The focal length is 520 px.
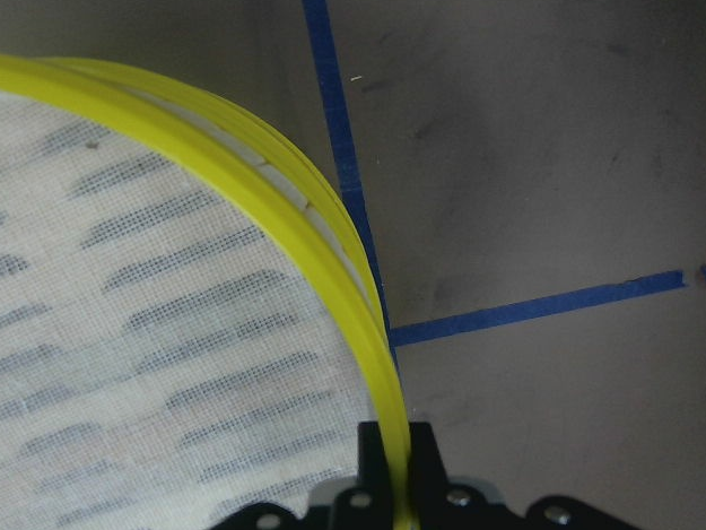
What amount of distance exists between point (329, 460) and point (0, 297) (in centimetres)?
11.6

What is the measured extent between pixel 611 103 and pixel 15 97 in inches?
9.22

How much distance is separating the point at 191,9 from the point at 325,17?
5.8 centimetres

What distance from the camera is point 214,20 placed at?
22.4 centimetres

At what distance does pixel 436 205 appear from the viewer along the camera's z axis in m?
0.247

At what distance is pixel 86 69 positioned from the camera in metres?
0.127

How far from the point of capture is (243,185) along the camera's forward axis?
0.378 feet

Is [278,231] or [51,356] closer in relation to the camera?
[278,231]

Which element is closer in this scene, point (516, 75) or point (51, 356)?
point (51, 356)

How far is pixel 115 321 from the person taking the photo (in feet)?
0.534

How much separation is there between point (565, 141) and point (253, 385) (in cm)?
17.9

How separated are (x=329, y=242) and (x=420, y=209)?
0.122m

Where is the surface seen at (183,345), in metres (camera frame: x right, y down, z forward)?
(-0.053, 0.025, 0.164)

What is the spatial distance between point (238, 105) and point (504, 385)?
190mm

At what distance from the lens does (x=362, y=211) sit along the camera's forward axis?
24.7 cm

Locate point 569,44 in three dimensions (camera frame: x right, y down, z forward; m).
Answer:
(0.097, -0.099, 0.232)

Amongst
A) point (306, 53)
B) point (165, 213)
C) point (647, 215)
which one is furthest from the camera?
point (647, 215)

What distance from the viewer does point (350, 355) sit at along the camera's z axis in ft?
0.537

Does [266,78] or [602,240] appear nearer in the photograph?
[266,78]

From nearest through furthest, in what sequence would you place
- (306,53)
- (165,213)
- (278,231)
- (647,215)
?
(278,231), (165,213), (306,53), (647,215)

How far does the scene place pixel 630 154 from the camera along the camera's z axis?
9.64 inches

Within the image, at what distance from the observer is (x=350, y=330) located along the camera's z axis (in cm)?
13.8

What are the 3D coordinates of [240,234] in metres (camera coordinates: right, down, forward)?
(-0.034, -0.009, 0.158)
